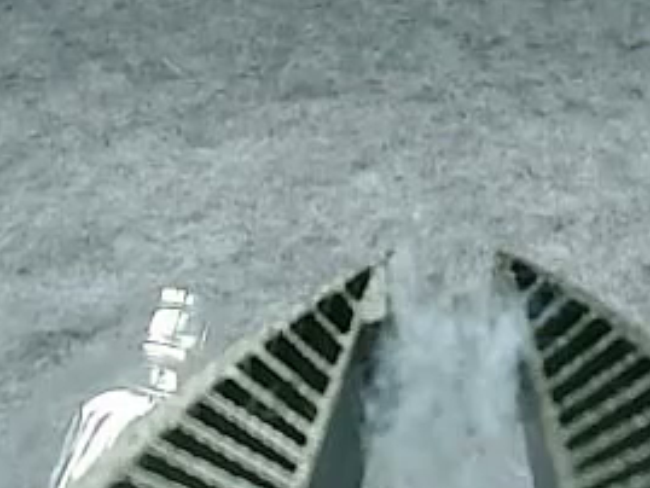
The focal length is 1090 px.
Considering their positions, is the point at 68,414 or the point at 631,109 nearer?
the point at 68,414

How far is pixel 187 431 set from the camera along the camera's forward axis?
0.362 ft

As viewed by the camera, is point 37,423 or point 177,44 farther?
point 177,44

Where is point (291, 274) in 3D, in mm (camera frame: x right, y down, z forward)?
(-8, 7, 261)

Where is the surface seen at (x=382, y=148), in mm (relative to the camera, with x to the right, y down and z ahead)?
(15, -25, 290)

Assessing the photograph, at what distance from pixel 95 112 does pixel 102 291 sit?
0.195ft

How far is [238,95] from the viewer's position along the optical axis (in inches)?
11.82

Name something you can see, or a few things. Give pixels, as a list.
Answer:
- topless clear bottle [131,394]

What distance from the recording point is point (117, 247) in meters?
0.264

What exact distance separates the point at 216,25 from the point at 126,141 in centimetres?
5.3

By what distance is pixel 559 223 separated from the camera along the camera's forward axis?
0.903ft

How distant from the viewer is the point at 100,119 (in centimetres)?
29.1

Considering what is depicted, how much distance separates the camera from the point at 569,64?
31.7cm

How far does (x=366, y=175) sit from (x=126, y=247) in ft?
0.204

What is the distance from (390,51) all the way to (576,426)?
8.76 inches

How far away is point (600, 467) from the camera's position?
0.102 metres

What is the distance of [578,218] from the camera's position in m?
0.277
